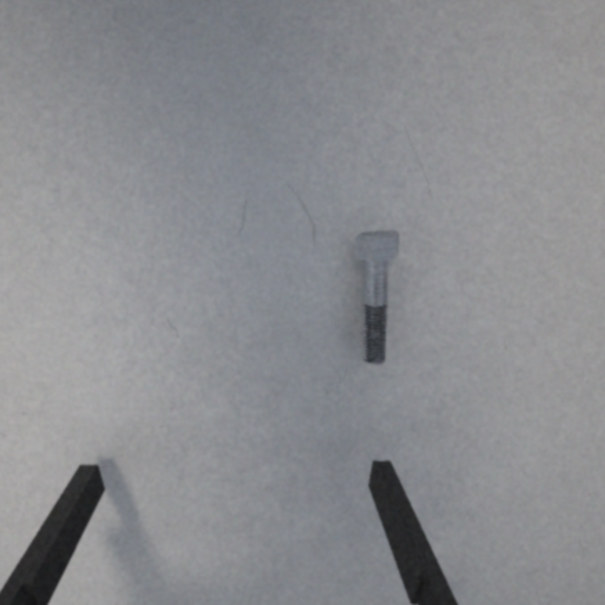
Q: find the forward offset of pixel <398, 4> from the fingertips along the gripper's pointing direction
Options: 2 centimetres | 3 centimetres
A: 2 centimetres
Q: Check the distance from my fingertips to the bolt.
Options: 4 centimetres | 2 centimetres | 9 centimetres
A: 9 centimetres
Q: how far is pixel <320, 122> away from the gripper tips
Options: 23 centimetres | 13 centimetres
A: 13 centimetres
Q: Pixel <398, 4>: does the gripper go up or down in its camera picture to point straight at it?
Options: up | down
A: up
